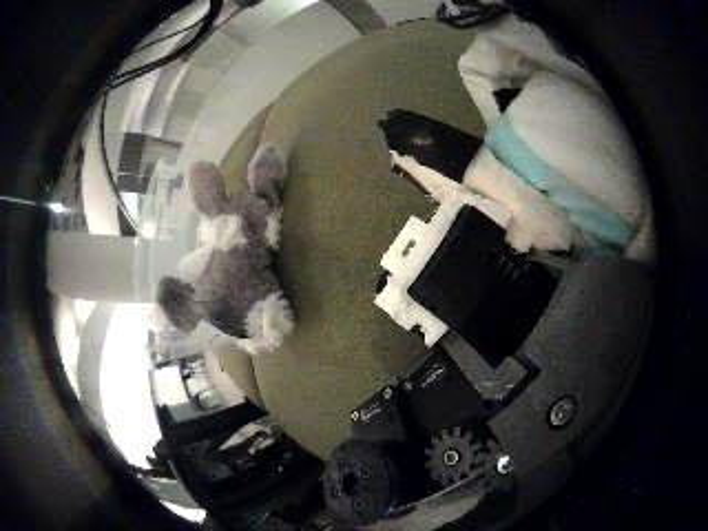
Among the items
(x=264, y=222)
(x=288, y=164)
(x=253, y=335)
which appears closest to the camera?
(x=253, y=335)

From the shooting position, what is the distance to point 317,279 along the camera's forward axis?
127mm

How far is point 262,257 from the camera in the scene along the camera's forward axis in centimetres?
13.8

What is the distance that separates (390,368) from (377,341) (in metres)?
0.020

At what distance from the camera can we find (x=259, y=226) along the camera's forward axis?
0.137m

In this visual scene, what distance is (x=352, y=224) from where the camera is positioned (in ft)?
0.370

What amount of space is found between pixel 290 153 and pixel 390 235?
0.511 ft

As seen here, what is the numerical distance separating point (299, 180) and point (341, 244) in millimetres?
83

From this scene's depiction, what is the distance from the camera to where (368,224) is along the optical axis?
107 millimetres

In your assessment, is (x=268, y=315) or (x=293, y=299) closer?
(x=268, y=315)

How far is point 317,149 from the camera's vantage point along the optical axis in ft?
0.453

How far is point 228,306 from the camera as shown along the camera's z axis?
0.104 metres

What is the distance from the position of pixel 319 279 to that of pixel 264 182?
0.111m

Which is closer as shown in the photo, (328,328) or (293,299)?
(328,328)

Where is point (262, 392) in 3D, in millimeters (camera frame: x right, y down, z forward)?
(-155, 230, 221)

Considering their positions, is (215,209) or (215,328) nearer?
(215,328)

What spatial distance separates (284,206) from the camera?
0.156 metres

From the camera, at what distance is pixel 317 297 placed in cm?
12.7

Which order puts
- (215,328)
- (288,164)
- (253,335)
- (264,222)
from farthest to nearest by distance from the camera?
1. (288,164)
2. (264,222)
3. (253,335)
4. (215,328)

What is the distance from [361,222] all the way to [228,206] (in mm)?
112

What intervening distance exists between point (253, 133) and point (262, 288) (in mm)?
377

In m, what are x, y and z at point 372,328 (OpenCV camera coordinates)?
(0.014, 0.043, 0.103)

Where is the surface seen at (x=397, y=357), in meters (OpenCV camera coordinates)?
(0.029, 0.059, 0.093)
